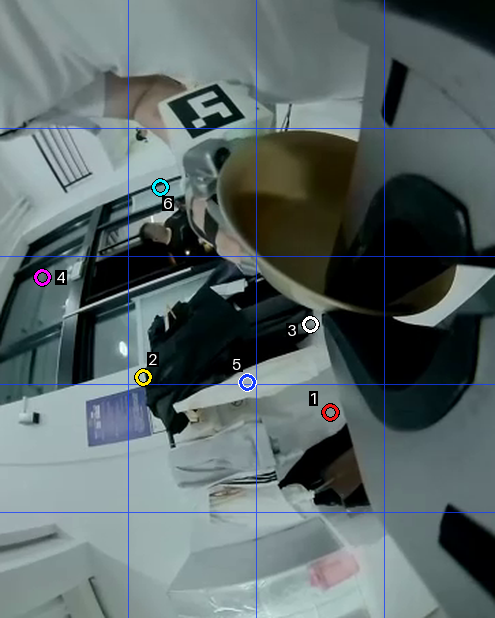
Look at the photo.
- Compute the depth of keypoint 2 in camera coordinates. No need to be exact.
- 1114 millimetres, roughly.
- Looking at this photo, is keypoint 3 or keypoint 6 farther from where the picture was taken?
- Keypoint 6, I'd say.
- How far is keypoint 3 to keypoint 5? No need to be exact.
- About 608 millimetres, straight-line.
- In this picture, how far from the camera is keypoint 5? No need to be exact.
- Looks like 723 millimetres.
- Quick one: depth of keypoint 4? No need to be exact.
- It's roughly 2435 millimetres from the lens.
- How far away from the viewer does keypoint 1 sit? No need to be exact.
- Close to 991 millimetres.
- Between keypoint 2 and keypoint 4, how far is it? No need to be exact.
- Best guess: 3188 millimetres.
